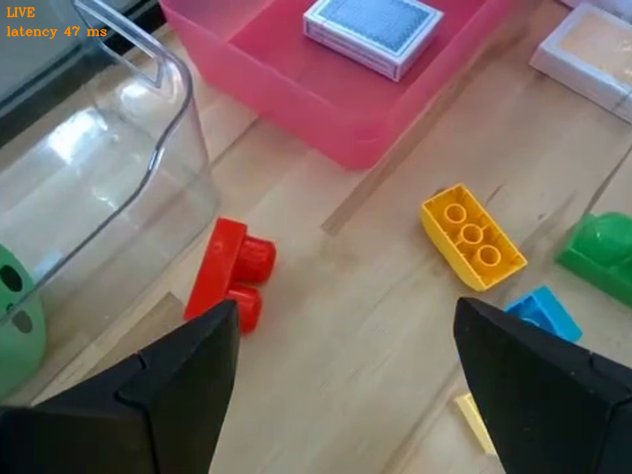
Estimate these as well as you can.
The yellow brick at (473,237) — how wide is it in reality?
Roughly 3.8 cm.
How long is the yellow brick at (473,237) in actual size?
6.5 cm end to end.
